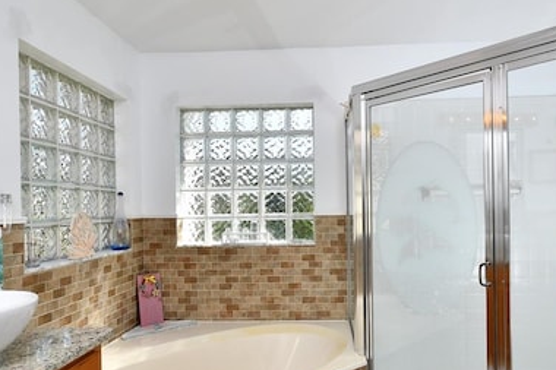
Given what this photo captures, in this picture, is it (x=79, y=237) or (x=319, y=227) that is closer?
(x=79, y=237)

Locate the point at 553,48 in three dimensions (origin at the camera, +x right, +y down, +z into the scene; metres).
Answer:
(1.06, -0.52, 1.52)

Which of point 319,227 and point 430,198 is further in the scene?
point 319,227

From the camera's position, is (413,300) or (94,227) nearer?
(413,300)

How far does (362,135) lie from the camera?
87.5 inches

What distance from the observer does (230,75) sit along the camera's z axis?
2927 mm

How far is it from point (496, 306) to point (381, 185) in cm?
83

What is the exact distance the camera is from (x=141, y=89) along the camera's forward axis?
298cm

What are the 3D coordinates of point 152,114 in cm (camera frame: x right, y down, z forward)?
(-89, -50, 297)

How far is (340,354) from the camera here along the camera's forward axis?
7.08 feet

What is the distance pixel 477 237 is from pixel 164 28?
220 cm

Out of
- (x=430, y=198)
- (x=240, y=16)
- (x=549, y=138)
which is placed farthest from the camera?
(x=240, y=16)

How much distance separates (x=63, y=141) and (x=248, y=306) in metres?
1.54

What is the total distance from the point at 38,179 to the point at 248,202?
4.26 ft

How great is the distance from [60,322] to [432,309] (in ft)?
6.21

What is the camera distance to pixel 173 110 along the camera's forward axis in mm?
2959

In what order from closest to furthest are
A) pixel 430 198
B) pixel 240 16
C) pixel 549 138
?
pixel 549 138, pixel 430 198, pixel 240 16

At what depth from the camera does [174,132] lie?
296cm

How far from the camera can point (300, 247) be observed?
9.11 ft

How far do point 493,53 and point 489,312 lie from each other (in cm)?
113

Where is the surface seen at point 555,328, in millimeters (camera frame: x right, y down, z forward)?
(1131, 585, 1553)

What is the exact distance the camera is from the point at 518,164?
168cm

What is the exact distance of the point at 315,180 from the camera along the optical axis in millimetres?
2820
